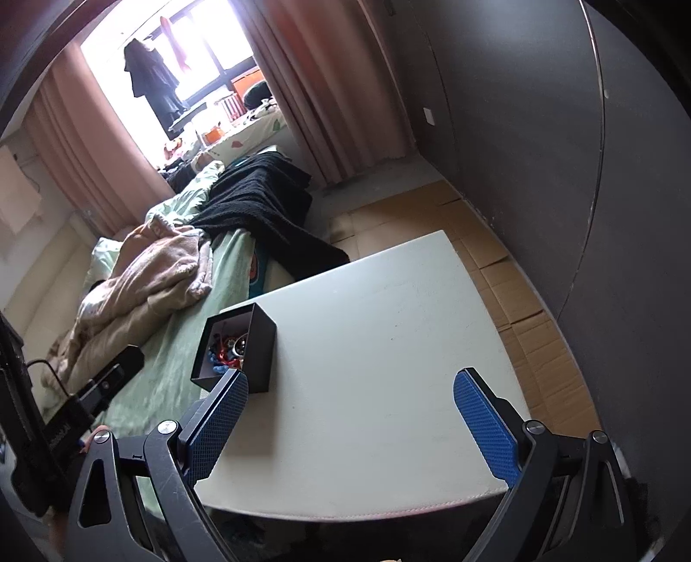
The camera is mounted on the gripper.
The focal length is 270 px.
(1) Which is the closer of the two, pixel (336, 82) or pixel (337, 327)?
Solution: pixel (337, 327)
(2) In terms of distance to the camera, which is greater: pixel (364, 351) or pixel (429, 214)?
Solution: pixel (429, 214)
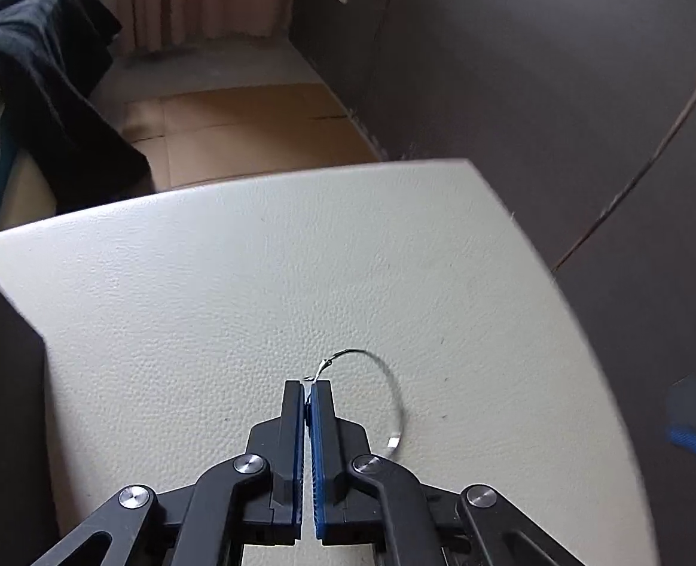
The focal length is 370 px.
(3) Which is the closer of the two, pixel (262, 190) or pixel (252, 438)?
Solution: pixel (252, 438)
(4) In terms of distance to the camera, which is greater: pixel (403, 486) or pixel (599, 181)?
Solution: pixel (599, 181)
